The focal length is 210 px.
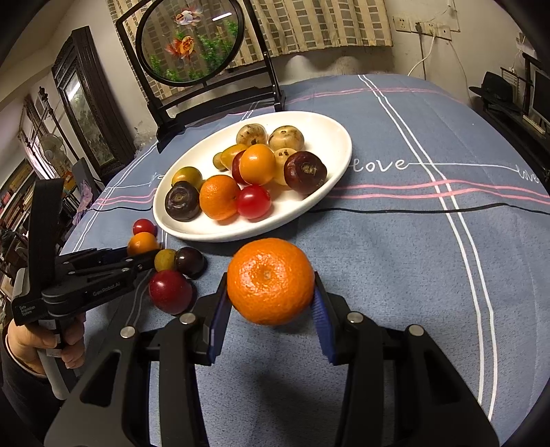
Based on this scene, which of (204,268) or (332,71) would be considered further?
(332,71)

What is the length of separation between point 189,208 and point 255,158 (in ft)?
0.318

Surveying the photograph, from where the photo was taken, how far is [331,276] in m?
0.148

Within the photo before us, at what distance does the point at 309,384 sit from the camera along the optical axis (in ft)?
0.331

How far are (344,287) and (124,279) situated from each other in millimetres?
168

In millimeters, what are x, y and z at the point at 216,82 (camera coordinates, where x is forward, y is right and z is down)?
(425, -139, -353)

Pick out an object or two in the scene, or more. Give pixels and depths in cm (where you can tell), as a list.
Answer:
- white oval plate (326, 137): 24.7 cm
- dimpled mandarin (270, 274): 9.6 cm
- black stand (187, 42)

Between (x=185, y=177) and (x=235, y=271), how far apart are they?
189mm

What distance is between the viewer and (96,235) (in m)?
0.311

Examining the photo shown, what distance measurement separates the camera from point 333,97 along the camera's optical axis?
375 millimetres

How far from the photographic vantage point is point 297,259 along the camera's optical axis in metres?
0.102

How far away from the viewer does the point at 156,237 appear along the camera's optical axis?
9.52 inches

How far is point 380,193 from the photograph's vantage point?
0.182m

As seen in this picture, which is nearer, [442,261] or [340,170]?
[442,261]

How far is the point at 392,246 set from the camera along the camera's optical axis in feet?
0.476

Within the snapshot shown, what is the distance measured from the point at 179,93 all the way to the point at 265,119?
1.100m

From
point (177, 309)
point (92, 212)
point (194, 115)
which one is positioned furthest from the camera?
point (194, 115)

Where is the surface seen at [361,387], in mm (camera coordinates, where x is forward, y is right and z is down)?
(43, 25, 46)
